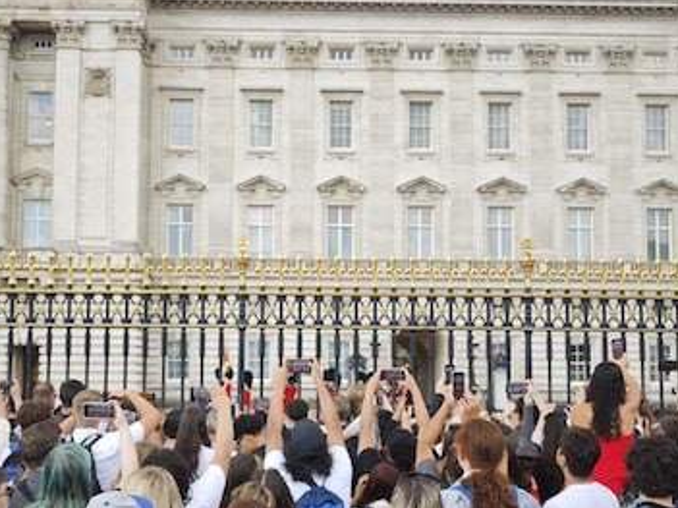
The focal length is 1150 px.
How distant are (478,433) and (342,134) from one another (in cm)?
4157

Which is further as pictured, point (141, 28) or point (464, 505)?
point (141, 28)

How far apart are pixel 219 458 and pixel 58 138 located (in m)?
38.3

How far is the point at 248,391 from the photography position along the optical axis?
1382 centimetres

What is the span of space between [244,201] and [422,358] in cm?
956

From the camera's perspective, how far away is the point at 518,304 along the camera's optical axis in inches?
604

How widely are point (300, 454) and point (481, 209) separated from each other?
40.4m

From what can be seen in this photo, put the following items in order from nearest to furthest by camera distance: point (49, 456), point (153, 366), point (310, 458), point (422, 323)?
point (49, 456) → point (310, 458) → point (422, 323) → point (153, 366)

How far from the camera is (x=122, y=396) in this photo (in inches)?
356

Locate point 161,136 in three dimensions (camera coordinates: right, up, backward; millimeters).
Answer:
(-7168, 4750, -46056)

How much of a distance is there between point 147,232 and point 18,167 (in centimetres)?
568

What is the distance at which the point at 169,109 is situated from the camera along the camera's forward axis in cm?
4631

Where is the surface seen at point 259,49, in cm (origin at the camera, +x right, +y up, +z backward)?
(-324, 838, -4679)

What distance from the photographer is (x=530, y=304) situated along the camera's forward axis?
13.4 meters

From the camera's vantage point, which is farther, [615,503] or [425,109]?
[425,109]

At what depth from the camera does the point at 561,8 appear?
154ft

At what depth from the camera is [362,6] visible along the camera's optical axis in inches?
1841

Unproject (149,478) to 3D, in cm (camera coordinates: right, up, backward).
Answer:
(-85, -101, -519)

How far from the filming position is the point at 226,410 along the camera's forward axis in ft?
22.1

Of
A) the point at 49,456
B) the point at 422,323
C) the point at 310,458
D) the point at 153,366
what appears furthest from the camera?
the point at 153,366

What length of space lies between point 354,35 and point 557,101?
344 inches

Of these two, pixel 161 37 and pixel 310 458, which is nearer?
pixel 310 458

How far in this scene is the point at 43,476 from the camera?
5.88 meters
